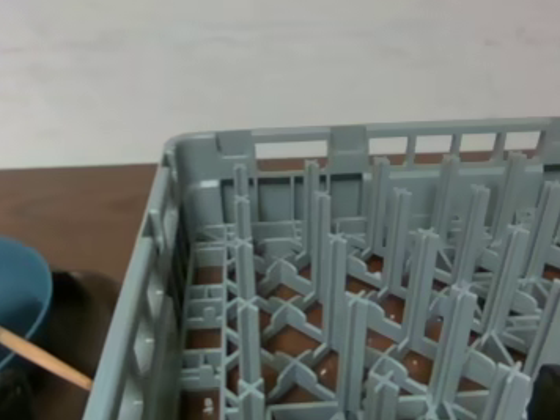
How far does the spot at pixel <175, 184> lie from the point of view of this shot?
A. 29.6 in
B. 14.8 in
B
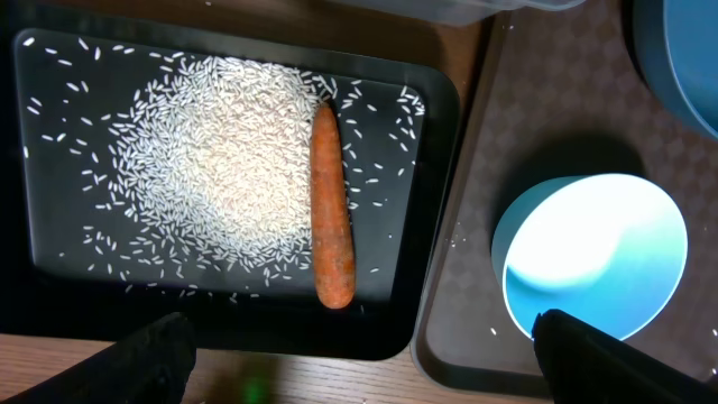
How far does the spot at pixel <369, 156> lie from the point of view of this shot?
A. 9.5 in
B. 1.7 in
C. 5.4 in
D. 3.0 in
A
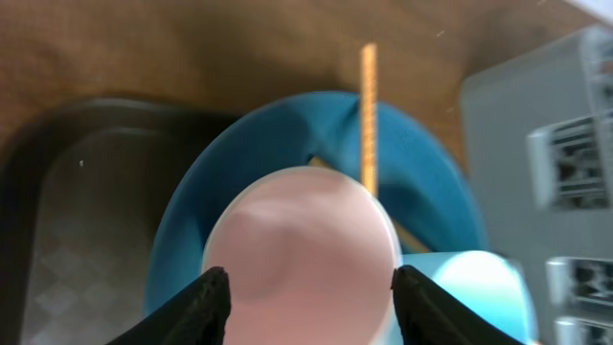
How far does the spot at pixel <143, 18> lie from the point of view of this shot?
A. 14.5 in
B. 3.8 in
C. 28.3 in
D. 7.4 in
D
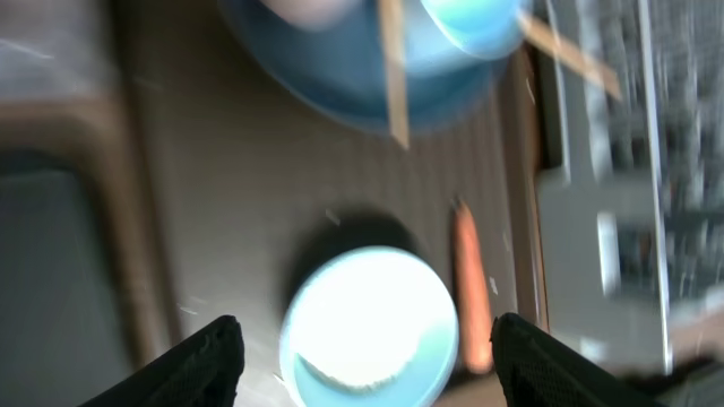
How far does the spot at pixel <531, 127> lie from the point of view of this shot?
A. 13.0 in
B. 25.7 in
A
